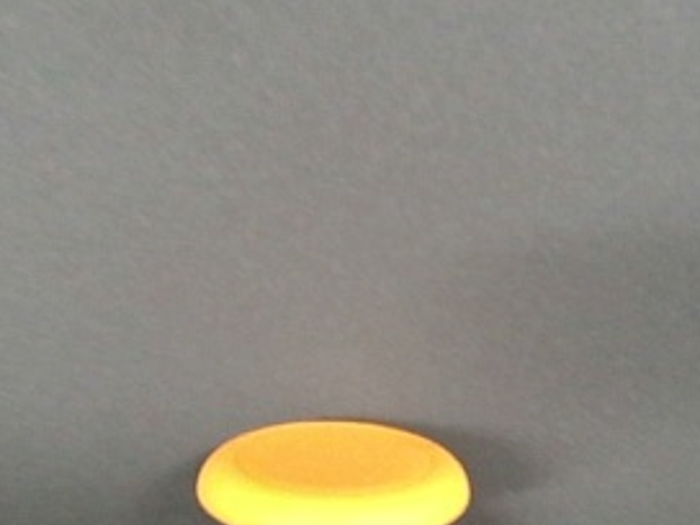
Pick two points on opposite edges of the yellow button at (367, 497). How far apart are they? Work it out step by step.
Physical span ≈ 3.8 cm
Edge pixels: (199, 485), (466, 505)
Span in pixels = √((466 - 199)² + (505 - 485)²) = 268 px
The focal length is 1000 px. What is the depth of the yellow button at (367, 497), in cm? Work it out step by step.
Depth = focal length × physical span / span in pixels = 1000 × 3.8 / 268 = 14.2 cm
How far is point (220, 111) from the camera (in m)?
0.157
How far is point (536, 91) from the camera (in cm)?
15.7
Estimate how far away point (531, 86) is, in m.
0.157
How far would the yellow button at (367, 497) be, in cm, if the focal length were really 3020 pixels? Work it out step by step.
Depth = focal length × physical span / span in pixels = 3020 × 3.8 / 268 = 42.8 cm
